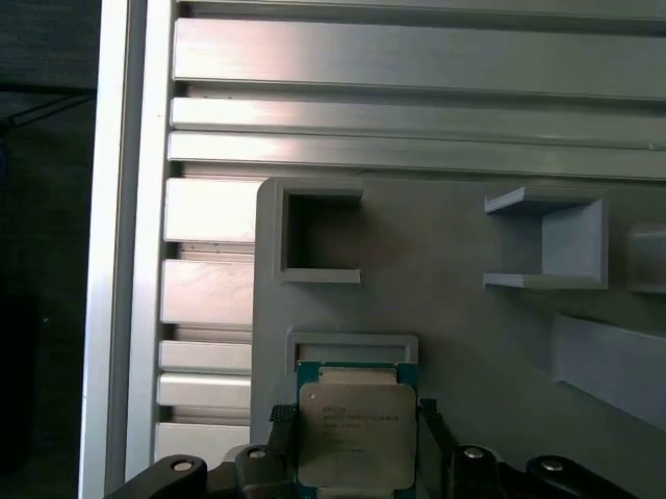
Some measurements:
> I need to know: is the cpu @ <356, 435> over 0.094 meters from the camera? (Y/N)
Y
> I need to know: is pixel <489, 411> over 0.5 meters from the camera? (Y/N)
N
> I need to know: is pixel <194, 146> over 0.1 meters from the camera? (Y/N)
Y
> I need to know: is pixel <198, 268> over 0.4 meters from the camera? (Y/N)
N
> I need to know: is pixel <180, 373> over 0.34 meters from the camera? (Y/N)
N
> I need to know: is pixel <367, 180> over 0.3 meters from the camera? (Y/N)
N
